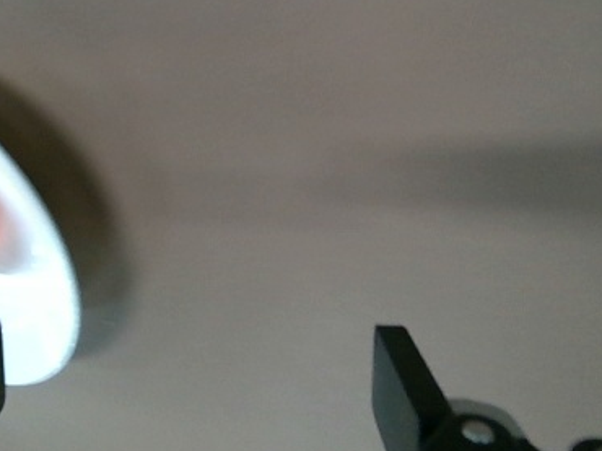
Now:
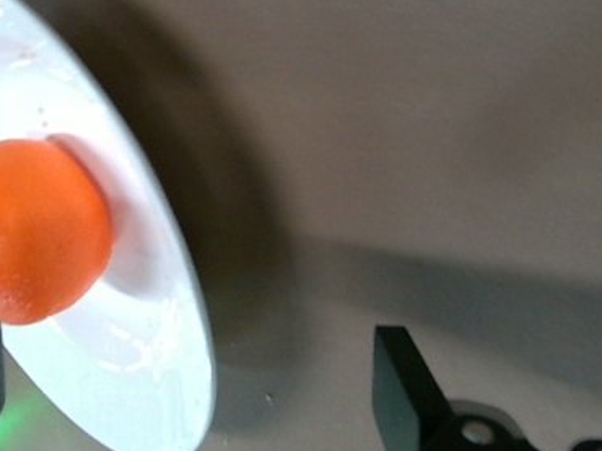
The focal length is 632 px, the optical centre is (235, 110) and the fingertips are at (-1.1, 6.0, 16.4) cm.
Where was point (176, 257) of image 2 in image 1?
[51, 236]
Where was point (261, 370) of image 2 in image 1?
[102, 305]
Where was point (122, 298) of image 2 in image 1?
out of view
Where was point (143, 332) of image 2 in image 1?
[13, 297]
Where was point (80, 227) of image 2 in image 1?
out of view
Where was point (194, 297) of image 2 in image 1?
[65, 266]
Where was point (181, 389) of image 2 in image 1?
[45, 332]
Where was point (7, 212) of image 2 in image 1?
out of view
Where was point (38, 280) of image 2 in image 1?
out of view
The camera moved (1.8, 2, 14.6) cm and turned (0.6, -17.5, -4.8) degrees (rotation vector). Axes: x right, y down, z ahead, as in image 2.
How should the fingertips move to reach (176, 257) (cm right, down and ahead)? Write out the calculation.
Match in image 1: (51, 236)
Lens distortion: small
With the camera's turn undone = (51, 236) rotated by (-0.6, 17.5, 4.8) degrees = (239, 230)
Shift in x = 239 - 176 = 63 px
Pixels from centre = 239 - 235 = 4 px
Depth = (focal length * move right - pixels from centre * move ahead) / shift = (632 * 1.8 - 4 * 14.6) / 63 = (1137.6 - 58.4) / 63 = 1079.2 / 63 = 17.1 cm
Right of the camera = (x - centre x) * depth / focal length = (176 - 235) * 17.1 / 632 = -1.6 cm
Down from the camera = (y - centre y) * depth / focal length = (257 - 110) * 17.1 / 632 = 4.0 cm
Offset = (right, down, depth) - fingertips = (-1.6, 4.0, 17.1) - (-1.1, 6.0, 16.4) = (-0.5, -2.0, 0.7) cm
Between the fingers? no
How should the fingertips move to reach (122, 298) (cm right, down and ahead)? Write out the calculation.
Match in image 1: out of view, so can't triangulate
Depth by eye: about 27.9 cm
Right of the camera = (x - centre x) * depth / focal length = (122 - 235) * 27.9 / 632 = -5.0 cm
Down from the camera = (y - centre y) * depth / focal length = (298 - 110) * 27.9 / 632 = 8.3 cm
Offset = (right, down, depth) - fingertips = (-5.0, 8.3, 27.9) - (-1.1, 6.0, 16.4) = (-3.9, 2.3, 11.5) cm
Between the fingers? no
